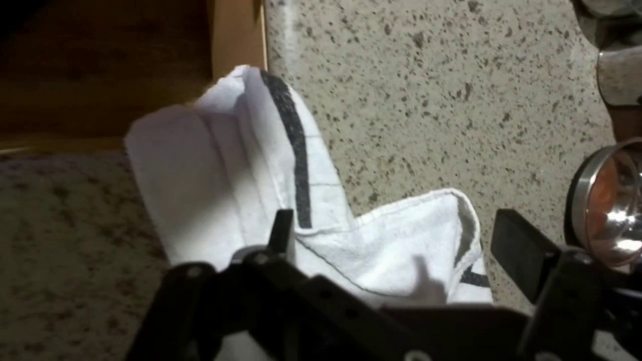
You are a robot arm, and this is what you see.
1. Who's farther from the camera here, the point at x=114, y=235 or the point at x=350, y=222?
The point at x=350, y=222
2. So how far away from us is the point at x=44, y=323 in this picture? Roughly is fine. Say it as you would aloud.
Two hundred twenty millimetres
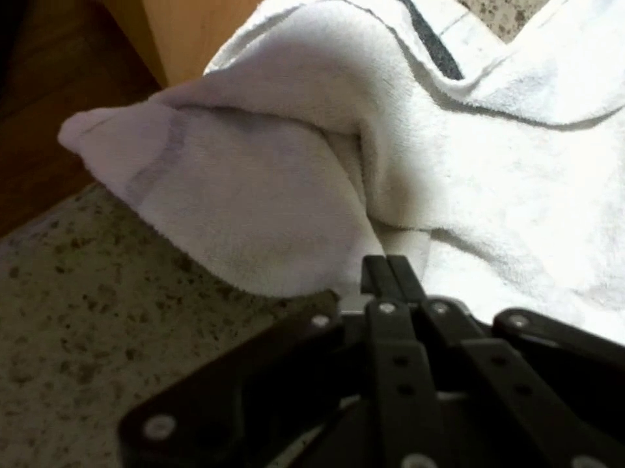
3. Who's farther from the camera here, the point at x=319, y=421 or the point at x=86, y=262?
The point at x=86, y=262
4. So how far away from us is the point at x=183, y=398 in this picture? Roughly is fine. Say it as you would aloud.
Ninety-two millimetres
